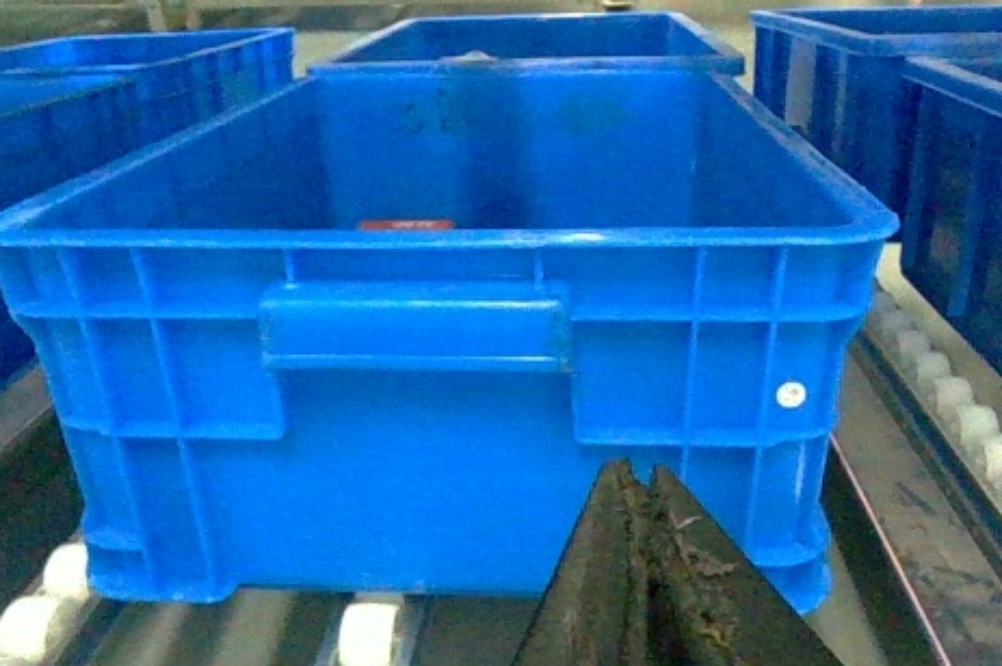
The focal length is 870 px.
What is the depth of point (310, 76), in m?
0.674
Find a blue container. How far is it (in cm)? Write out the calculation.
Location: (288, 381)
Endpoints: (25, 328), (847, 339)
Apparent span = sqrt((847 - 25)^2 + (339 - 328)^2) = 822 px
Physical span: about 29.2 cm
Distance from the camera = focal length * physical span / apparent span = 870 * 29.2 / 822 = 30.9 cm
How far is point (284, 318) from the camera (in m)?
0.284
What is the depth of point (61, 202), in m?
0.338
